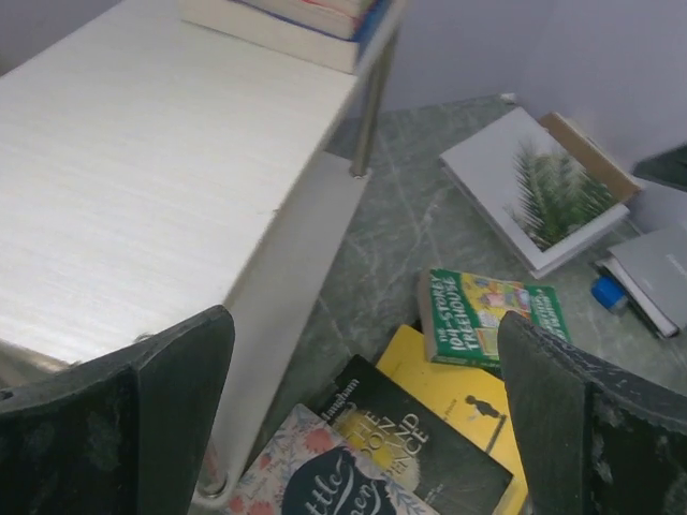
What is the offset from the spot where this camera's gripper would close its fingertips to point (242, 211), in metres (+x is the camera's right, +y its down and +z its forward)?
(-0.063, -0.044, 0.118)

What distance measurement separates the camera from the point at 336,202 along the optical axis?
67.3 centimetres

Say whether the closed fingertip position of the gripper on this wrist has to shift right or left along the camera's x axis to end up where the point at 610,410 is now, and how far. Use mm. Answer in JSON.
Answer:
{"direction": "right", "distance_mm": 37}

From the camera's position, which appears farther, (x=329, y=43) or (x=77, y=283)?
(x=329, y=43)

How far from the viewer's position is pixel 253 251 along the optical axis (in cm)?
25.2

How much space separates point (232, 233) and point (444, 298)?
378 mm

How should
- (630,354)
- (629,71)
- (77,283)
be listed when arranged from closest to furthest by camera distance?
(77,283) → (630,354) → (629,71)

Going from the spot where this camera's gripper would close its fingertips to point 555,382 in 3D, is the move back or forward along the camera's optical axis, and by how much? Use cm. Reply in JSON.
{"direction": "back", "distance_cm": 5.4}

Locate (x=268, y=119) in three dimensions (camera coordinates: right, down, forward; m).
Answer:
(-0.050, -0.093, 0.319)

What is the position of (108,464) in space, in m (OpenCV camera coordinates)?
(-0.042, 0.037, 0.085)

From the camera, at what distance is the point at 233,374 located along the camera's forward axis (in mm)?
501

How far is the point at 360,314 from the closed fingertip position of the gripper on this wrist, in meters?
0.495

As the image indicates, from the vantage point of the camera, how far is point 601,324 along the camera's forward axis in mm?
676

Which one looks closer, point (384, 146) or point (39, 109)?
point (39, 109)

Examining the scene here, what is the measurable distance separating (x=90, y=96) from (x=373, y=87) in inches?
14.22

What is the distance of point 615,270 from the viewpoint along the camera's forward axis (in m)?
0.697

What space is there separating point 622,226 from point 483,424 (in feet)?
1.723

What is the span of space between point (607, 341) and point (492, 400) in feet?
0.847

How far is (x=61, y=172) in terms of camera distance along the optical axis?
0.882 feet

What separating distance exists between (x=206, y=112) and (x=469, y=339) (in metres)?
0.385

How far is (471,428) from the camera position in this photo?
519mm

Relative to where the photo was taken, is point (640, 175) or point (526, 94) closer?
point (640, 175)

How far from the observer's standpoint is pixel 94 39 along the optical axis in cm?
34.7

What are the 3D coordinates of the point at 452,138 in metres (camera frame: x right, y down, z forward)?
(0.216, -0.235, 0.902)

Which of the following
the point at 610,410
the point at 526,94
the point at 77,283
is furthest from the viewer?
the point at 526,94

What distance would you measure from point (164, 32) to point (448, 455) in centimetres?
47.6

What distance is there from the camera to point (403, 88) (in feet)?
2.958
